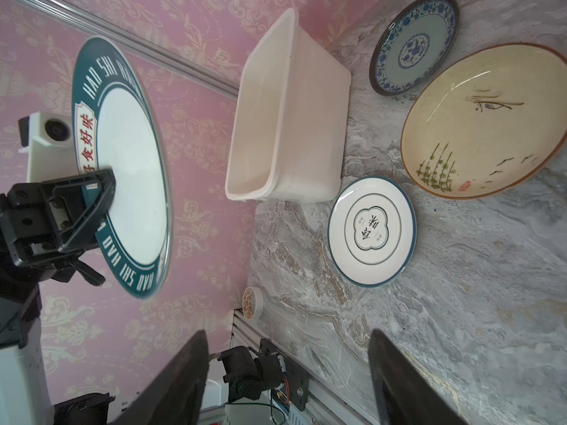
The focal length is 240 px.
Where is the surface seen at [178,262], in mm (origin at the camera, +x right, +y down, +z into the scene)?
(-332, 149, 759)

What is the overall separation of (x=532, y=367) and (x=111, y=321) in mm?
850

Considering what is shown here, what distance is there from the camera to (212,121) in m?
0.831

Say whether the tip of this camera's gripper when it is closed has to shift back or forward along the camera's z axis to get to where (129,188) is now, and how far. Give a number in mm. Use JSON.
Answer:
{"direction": "forward", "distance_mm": 106}

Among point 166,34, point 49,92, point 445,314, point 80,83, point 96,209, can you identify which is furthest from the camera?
point 166,34

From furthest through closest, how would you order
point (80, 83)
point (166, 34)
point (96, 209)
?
point (166, 34)
point (96, 209)
point (80, 83)

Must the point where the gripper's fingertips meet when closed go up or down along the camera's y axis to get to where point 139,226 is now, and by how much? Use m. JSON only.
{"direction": "up", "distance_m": 0.038}

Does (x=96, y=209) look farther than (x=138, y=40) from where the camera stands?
No

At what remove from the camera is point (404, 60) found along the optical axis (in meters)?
0.417

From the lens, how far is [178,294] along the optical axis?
29.83 inches

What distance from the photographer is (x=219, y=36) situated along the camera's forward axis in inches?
25.80

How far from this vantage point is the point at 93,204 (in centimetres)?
22.3

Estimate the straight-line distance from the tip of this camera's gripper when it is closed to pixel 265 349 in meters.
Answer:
0.618

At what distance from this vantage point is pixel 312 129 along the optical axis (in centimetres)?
45.2

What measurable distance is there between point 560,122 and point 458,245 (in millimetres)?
155

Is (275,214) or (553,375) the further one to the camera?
(275,214)

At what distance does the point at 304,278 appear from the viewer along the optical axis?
56.4cm

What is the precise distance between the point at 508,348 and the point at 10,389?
1.892ft

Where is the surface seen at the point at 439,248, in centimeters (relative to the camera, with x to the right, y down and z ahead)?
(21.9, 4.7, 33.3)

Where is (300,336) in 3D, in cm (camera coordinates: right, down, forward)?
(4.0, 26.4, 54.7)

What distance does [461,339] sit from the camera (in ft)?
0.980

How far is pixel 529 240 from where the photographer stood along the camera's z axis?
260mm

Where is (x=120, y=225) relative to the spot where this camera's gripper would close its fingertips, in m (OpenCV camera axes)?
(-0.150, -0.038, 0.123)

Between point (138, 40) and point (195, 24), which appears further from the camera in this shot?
point (138, 40)

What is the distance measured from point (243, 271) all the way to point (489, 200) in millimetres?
742

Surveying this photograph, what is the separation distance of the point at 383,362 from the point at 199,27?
79.6 centimetres

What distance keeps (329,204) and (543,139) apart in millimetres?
336
